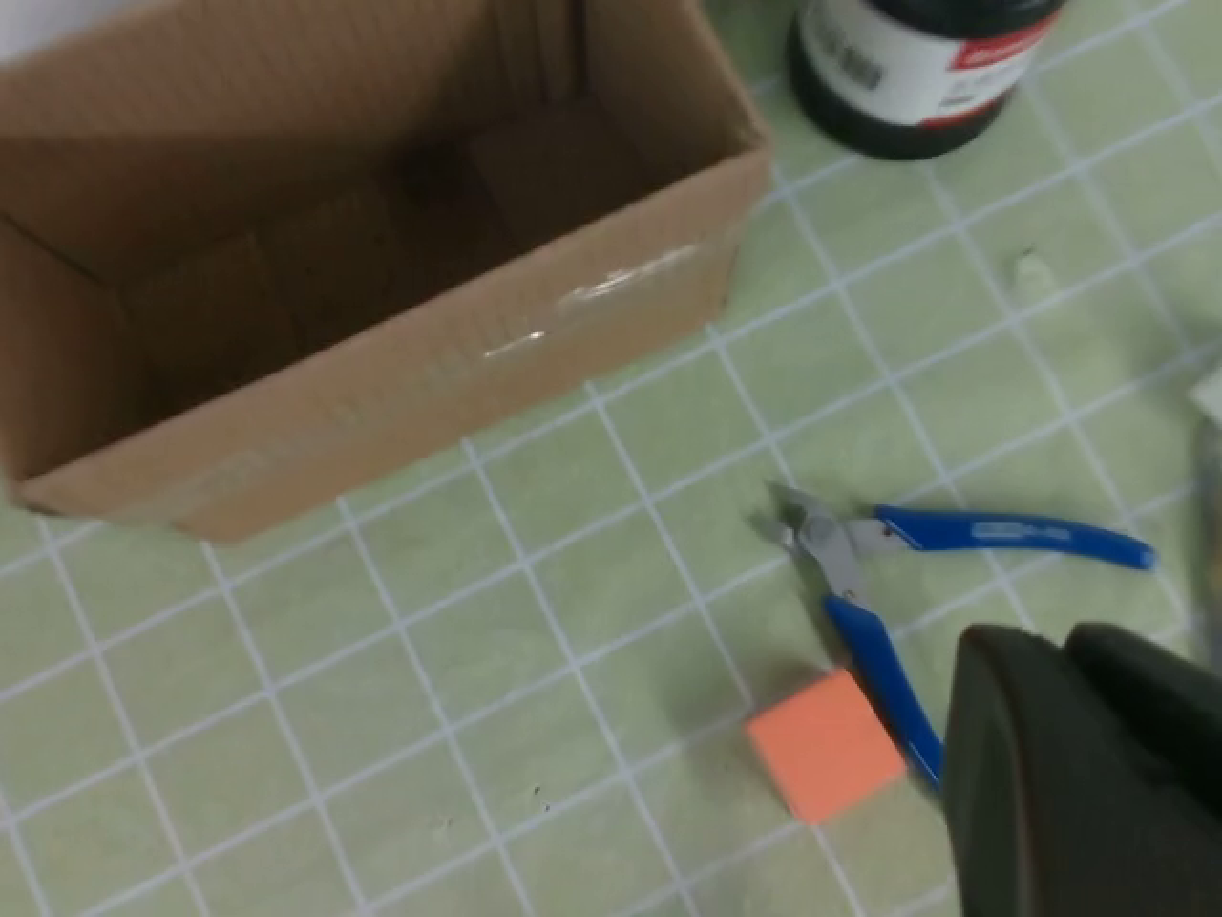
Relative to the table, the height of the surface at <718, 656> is 0 millimetres.
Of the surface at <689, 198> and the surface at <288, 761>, the surface at <288, 761> is lower.
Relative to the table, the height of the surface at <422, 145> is 15 millimetres.
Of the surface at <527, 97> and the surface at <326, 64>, the surface at <527, 97> is lower.
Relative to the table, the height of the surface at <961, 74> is 59 millimetres.
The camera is 402 millimetres above the table.
